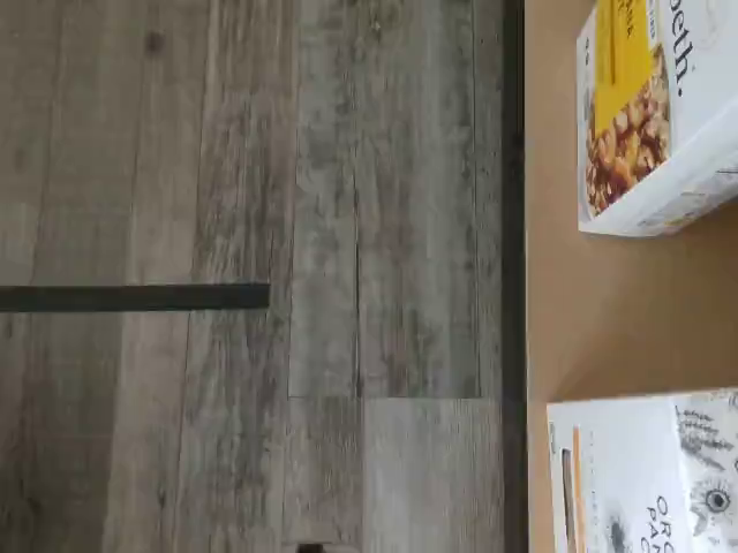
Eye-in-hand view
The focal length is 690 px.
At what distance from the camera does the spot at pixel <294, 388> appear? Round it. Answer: 49 centimetres
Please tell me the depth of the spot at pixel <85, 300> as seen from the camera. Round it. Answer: 49 centimetres
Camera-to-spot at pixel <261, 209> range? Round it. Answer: 51 centimetres
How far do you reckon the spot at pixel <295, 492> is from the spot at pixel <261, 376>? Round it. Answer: 8 centimetres
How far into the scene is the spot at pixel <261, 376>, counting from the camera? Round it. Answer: 49 centimetres
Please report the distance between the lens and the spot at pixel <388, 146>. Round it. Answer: 51 centimetres
